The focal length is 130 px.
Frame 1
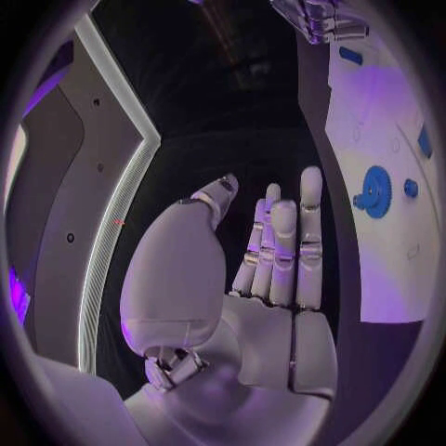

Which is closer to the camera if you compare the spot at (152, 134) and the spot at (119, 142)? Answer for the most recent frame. spot at (119, 142)
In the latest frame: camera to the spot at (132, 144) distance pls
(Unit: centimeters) 100.0
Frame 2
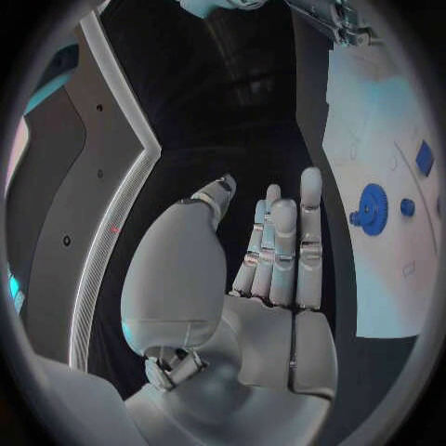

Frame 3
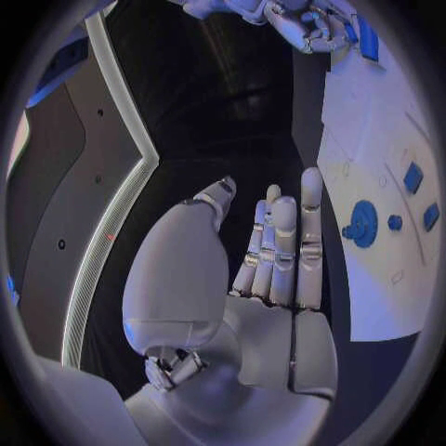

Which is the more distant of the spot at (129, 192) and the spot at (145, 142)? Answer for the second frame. spot at (145, 142)
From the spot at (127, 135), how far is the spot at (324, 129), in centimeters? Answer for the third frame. 166.0
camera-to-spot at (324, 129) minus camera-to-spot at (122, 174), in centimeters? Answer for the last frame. -73.9
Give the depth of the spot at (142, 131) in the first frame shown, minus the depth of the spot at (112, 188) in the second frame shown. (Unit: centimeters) 17.3
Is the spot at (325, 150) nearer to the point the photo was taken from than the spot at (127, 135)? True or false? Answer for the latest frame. True
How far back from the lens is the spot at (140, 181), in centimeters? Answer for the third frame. 107.6
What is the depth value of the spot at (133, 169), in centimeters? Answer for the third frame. 106.0
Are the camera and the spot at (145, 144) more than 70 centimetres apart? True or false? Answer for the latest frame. True
